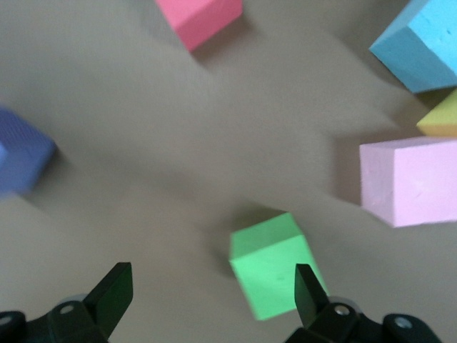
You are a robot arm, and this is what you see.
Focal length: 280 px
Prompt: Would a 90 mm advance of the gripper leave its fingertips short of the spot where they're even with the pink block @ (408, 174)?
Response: no

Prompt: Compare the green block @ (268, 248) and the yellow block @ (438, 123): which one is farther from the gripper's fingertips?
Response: the yellow block

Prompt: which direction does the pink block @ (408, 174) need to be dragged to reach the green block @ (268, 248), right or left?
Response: left

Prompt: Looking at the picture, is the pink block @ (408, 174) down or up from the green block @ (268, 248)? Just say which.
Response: up

